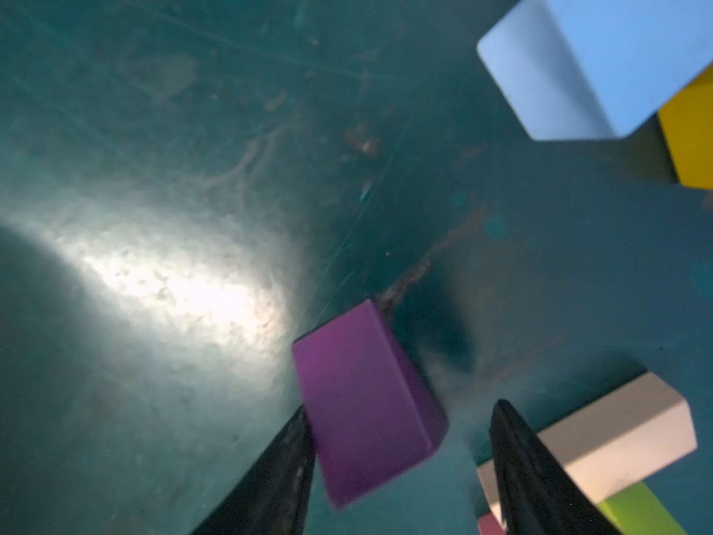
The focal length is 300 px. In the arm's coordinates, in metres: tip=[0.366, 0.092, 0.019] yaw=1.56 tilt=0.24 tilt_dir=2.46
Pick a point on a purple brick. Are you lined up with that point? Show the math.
Purple brick: at (375, 413)
Going straight down, the gripper lands at: (395, 408)
Gap right in the image ≈ -0.008 m
Gap up in the image ≈ 0.016 m
Image right, in the arm's axes = (cos(yaw), sin(yaw)) = (cos(1.56), sin(1.56)) = (0.011, 1.000)
Image up, in the arm's axes = (-sin(yaw), cos(yaw)) = (-1.000, 0.011)
Move = gap right · image right + gap up · image up = -0.008 · (0.011, 1.000) + 0.016 · (-1.000, 0.011) = (-0.016, -0.008) m
Target = tip + move = (0.366, 0.092) + (-0.016, -0.008) = (0.350, 0.084) m
Length of the move = √((-0.016)² + (-0.008)²) = 0.018 m
Lined up (within 0.02 m)? 0.018 < 0.02, so yes
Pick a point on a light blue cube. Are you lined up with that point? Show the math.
Light blue cube: at (586, 63)
Going straight down, the gripper lands at: (395, 408)
Gap right in the image ≈ 0.029 m
Gap up in the image ≈ 0.089 m
Image right, in the arm's axes = (cos(yaw), sin(yaw)) = (cos(1.56), sin(1.56)) = (0.011, 1.000)
Image up, in the arm's axes = (-sin(yaw), cos(yaw)) = (-1.000, 0.011)
Move = gap right · image right + gap up · image up = 0.029 · (0.011, 1.000) + 0.089 · (-1.000, 0.011) = (-0.089, 0.030) m
Target = tip + move = (0.366, 0.092) + (-0.089, 0.030) = (0.277, 0.122) m
Length of the move = √((-0.089)² + 0.030²) = 0.094 m
Lined up (within 0.02 m)? 0.094 ≥ 0.02, so no
